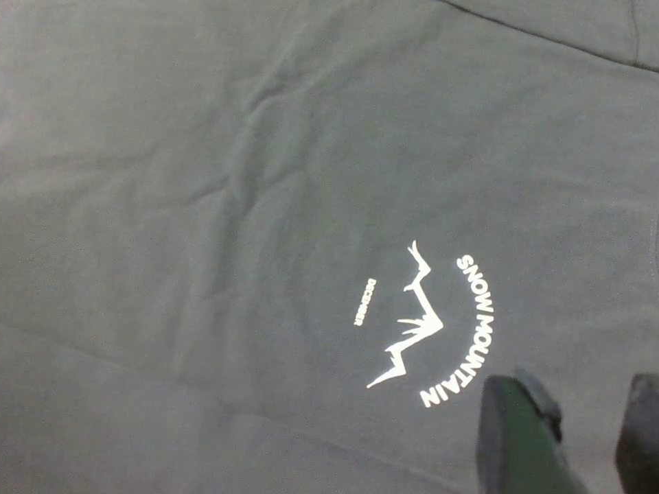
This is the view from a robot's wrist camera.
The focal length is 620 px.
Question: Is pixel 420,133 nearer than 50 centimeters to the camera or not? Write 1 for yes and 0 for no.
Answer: 1

